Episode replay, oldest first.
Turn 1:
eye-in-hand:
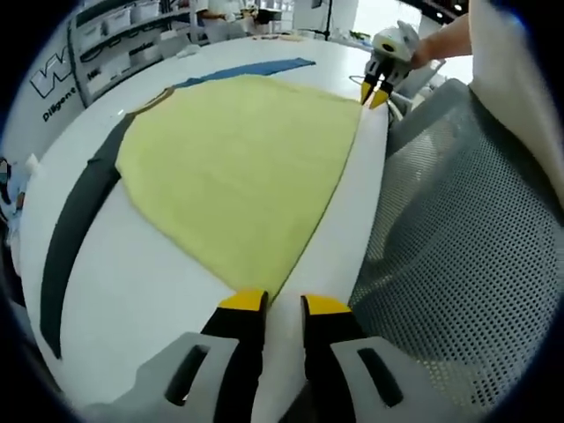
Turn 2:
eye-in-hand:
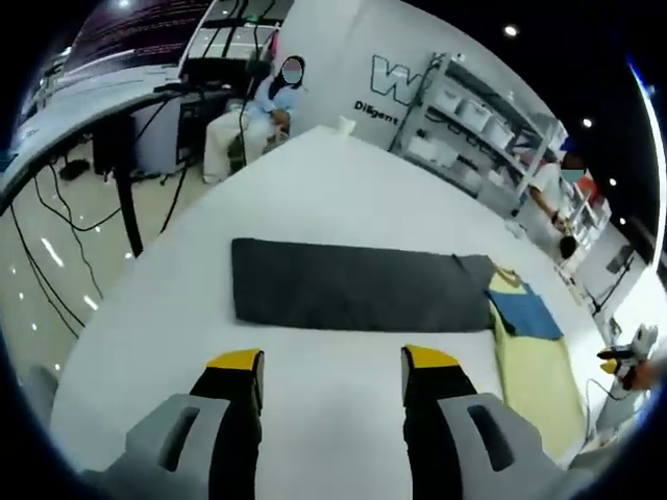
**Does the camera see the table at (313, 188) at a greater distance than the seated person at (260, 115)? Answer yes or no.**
no

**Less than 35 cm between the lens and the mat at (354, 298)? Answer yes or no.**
yes

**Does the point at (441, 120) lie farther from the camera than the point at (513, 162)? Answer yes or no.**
yes

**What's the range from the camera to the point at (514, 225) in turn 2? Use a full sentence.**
From where the picture was taken, the point at (514, 225) in turn 2 is about 86.2 cm away.

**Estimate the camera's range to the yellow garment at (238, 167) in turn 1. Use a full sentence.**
The yellow garment at (238, 167) in turn 1 lies at roughly 18.9 cm from the camera.

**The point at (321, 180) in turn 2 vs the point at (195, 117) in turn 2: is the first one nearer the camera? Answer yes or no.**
yes

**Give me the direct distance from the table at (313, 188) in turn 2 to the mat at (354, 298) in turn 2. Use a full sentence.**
The table at (313, 188) in turn 2 and the mat at (354, 298) in turn 2 sit about 21.0 cm from each other.

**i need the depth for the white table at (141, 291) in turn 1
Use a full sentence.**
From where the picture was taken, the white table at (141, 291) in turn 1 is about 11.3 cm away.

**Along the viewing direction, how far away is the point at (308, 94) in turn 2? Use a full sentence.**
The photo places the point at (308, 94) in turn 2 at a depth of 200.9 cm.

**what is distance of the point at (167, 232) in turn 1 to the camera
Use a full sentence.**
The photo places the point at (167, 232) in turn 1 at a depth of 14.4 cm.

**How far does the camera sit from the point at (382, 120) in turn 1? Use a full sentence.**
The distance from the camera to the point at (382, 120) in turn 1 is 28.9 cm.

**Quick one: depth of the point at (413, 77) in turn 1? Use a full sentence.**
The z-distance from the camera to the point at (413, 77) in turn 1 is 58.3 cm.

